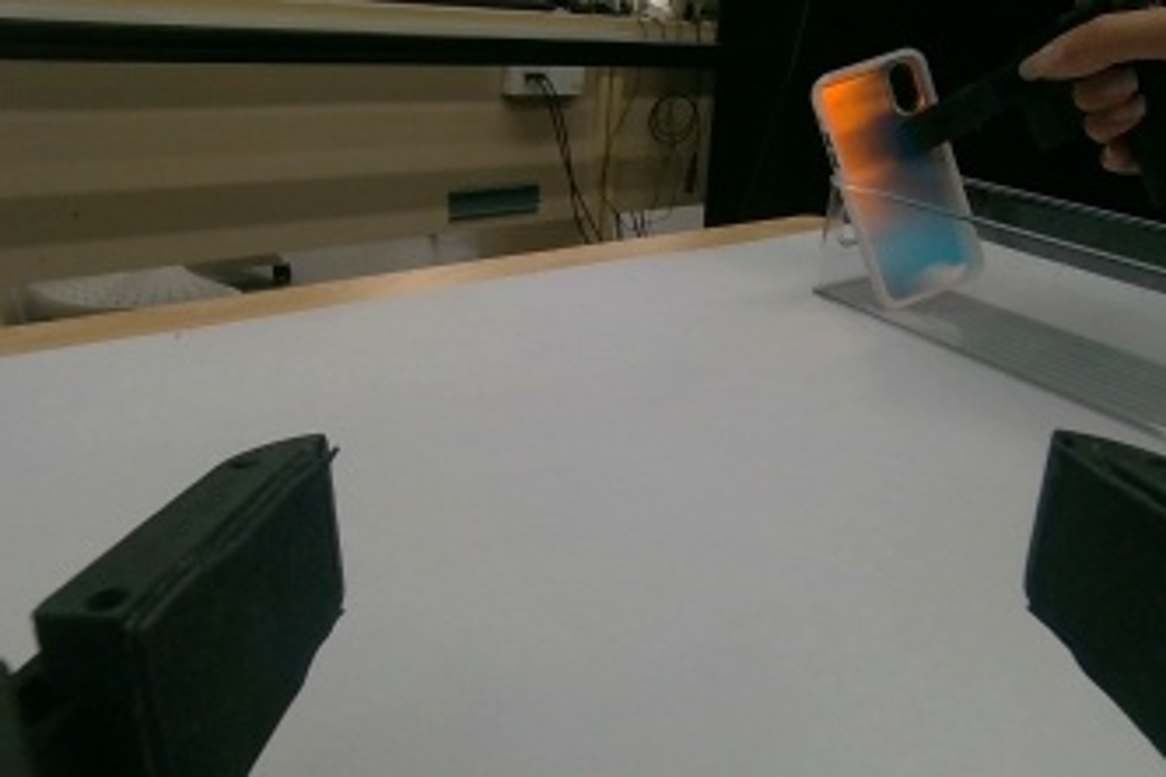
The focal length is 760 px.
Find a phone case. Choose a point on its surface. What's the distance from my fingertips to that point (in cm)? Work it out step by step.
Where the fingertips would meet: at (664, 470), depth ≈ 11.4 cm
Phone case: at (901, 180), depth ≈ 45.8 cm
Forward = object depth - fingertip depth = 45.8 - 11.4 = 34.4 cm
Right of the fingertips ≈ 17.3 cm
Down from the fingertips ≈ -15.3 cm
Distance = √(forward² + right² + down²) = √(34.4² + 17.3² + (-15.3)²) = 41.4 cm
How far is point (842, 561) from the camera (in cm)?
25.5
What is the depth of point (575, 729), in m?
0.19
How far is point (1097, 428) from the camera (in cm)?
35.3
